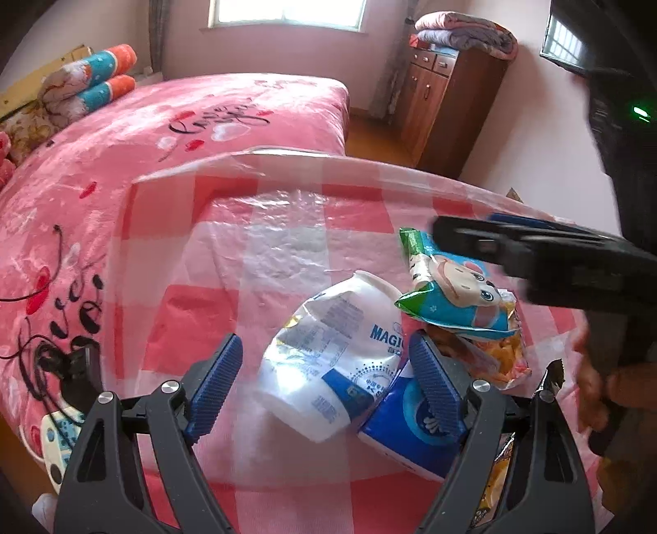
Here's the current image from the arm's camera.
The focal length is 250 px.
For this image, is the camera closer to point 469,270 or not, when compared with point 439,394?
Nope

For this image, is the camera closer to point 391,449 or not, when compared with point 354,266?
Yep

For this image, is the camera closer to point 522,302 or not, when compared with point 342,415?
Nope

